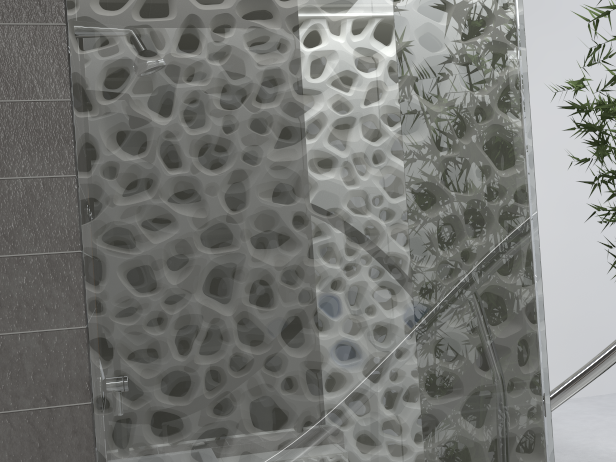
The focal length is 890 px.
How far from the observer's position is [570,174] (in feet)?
30.8

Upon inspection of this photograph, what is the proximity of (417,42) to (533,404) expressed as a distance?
2.49 ft

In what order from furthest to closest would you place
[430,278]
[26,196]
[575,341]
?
[575,341] > [430,278] > [26,196]

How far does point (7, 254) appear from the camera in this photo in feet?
5.13

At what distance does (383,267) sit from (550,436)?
493 mm

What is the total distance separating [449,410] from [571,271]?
8049 mm

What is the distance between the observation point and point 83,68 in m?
1.61

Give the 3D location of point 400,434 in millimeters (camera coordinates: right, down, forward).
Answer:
(179, 393, 1697)

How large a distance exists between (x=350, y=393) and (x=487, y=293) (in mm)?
340

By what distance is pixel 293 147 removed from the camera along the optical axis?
1.68 meters

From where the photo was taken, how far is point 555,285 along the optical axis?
9.31 m

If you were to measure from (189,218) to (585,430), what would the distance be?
6.87 meters

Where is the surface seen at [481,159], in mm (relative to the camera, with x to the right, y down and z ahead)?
(347, -143, 1756)

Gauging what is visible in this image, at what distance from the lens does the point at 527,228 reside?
177cm

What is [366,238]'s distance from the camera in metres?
1.70

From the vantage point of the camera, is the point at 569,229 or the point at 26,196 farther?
the point at 569,229

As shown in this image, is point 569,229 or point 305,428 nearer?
point 305,428

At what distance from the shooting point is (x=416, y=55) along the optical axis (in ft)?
5.70

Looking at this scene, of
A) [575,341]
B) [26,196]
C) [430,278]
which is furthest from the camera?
[575,341]

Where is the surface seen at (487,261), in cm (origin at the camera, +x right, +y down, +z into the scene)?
(36, 6, 175)

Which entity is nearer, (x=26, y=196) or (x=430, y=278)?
(x=26, y=196)

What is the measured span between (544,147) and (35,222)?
8.38 m

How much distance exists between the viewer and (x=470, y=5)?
177cm
